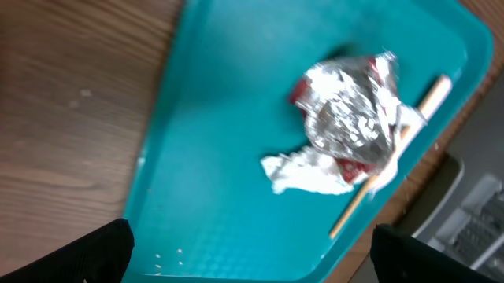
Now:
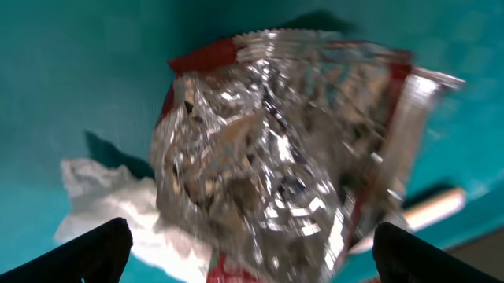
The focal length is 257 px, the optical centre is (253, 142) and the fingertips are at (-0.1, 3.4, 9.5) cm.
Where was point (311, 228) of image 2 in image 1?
[375, 134]
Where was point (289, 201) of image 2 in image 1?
[359, 128]
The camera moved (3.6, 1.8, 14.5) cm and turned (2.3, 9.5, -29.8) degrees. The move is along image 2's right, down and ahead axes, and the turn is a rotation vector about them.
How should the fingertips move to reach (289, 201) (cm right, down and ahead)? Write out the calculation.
Match in image 1: (359, 128)
Lens distortion: small, but the shift is too small to rely on once the turn is undone
Estimated depth ≈ 10.4 cm
Right of the camera = (x − centre x) × depth ÷ focal length = (289 − 253) × 10.4 ÷ 257 = 1.5 cm
Down from the camera = (y − centre y) × depth ÷ focal length = (201 − 142) × 10.4 ÷ 257 = 2.4 cm
From the fingertips = (right, down, depth) − fingertips = (1.5, 2.4, 10.4) − (-0.1, 3.4, 9.5) = (1.6, -1.0, 0.9) cm
If I closed now, would that point be between the fingertips? maybe
